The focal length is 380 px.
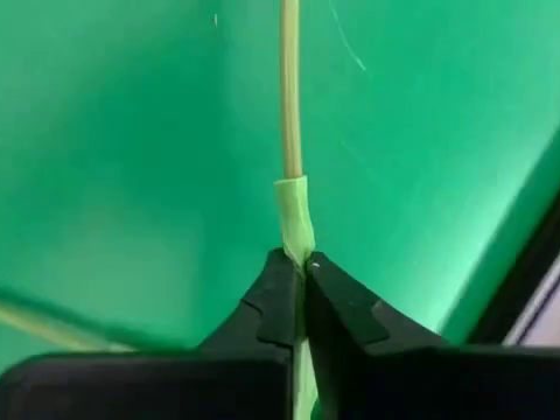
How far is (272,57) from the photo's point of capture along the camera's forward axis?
0.464 feet

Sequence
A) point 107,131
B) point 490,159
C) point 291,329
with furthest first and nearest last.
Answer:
point 490,159
point 107,131
point 291,329

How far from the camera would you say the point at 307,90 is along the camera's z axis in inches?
5.87

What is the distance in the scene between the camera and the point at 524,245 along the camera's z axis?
22.4cm

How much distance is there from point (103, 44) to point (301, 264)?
9.5 centimetres

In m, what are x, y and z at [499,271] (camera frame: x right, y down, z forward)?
(0.124, 0.035, 0.223)

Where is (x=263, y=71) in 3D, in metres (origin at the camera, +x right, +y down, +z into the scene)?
(-0.007, -0.052, 0.142)

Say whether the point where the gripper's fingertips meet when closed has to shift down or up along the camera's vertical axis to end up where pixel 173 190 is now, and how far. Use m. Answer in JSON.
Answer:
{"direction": "up", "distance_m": 0.025}

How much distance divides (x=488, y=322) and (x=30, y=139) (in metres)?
0.248

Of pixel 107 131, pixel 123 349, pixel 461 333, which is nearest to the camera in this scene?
pixel 107 131

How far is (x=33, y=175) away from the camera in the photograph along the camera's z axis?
122mm

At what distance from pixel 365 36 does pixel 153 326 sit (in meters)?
0.146

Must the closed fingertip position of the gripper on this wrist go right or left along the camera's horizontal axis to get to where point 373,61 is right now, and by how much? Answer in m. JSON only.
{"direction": "right", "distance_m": 0.035}

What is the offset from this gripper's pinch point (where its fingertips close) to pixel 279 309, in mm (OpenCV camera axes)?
(-3, 1, -39)

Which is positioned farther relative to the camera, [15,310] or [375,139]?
[375,139]

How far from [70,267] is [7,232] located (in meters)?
0.024

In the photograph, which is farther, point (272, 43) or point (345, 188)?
point (345, 188)

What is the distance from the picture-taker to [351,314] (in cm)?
6.9

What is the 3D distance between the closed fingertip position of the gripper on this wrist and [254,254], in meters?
0.054

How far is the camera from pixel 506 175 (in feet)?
0.666

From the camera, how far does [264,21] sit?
0.448 ft

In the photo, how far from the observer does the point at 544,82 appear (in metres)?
0.194

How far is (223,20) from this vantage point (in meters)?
0.131

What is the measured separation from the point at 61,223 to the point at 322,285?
3.96 inches

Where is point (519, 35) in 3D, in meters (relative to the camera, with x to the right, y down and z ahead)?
(0.110, -0.080, 0.181)

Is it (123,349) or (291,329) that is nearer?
(291,329)
